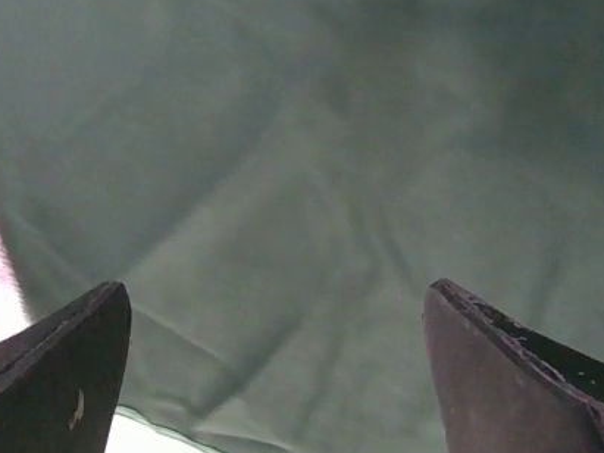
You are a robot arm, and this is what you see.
Q: Say the depth of the spot at (x=299, y=213). Roughly is fine. Reply in plain English.
A: The spot at (x=299, y=213) is at a depth of 236 mm.
Q: Say the depth of the napkin @ (x=459, y=75). Roughly is fine. Reply in plain English.
A: The napkin @ (x=459, y=75) is at a depth of 181 mm.
Q: Say the depth of the spot at (x=522, y=239). Roughly is fine. Reply in plain English.
A: The spot at (x=522, y=239) is at a depth of 191 mm.
Q: Say the depth of the spot at (x=31, y=272). Roughly is fine. Reply in plain English.
A: The spot at (x=31, y=272) is at a depth of 374 mm.
Q: Say the depth of the spot at (x=548, y=209). Roughly is fine. Reply in plain English.
A: The spot at (x=548, y=209) is at a depth of 182 mm.
Q: Say the depth of the spot at (x=532, y=364). Roughly is fine. Reply in plain English.
A: The spot at (x=532, y=364) is at a depth of 93 mm.
